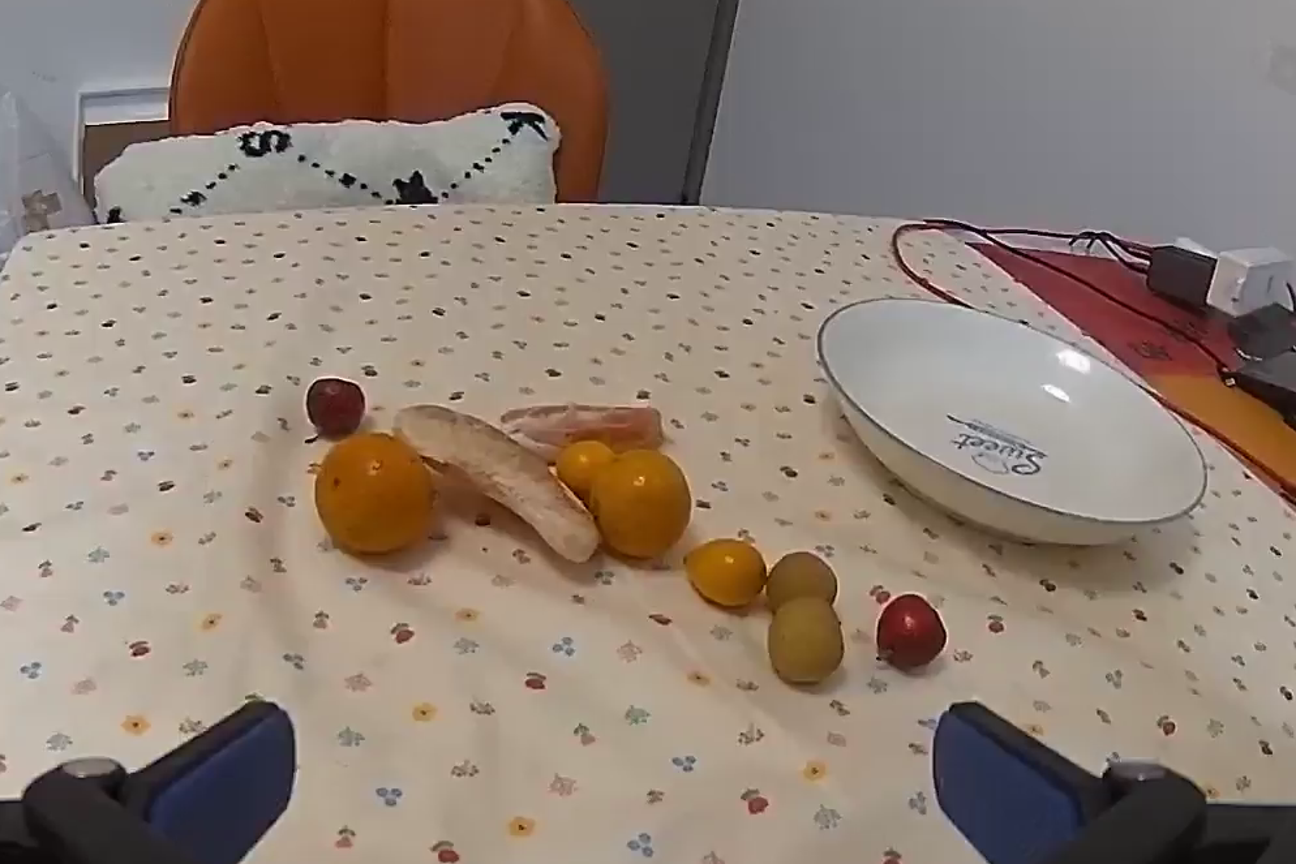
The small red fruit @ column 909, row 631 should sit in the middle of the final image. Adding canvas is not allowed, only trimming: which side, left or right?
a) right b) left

b) left

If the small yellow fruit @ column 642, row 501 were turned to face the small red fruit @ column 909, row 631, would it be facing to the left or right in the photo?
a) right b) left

a) right

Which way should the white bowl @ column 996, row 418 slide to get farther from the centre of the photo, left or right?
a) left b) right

b) right

